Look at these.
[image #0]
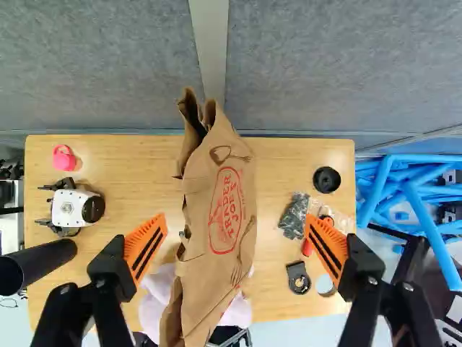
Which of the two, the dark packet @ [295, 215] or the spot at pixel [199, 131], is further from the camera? The dark packet @ [295, 215]
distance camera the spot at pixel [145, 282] ~40.1 centimetres
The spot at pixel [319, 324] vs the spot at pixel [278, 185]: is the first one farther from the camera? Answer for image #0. Yep
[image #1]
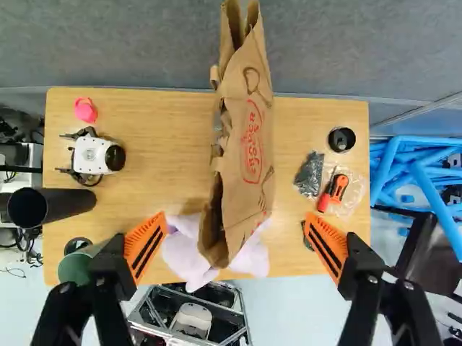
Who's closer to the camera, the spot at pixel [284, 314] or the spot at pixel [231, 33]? The spot at pixel [231, 33]
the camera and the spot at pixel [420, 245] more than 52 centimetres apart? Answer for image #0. Yep
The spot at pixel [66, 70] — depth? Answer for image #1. ~48.9 centimetres
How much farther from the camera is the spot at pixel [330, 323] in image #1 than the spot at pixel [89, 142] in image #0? 77.7 centimetres
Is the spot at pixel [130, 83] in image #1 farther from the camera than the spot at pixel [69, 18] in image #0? Yep
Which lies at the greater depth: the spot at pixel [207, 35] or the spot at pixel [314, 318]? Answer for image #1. The spot at pixel [314, 318]
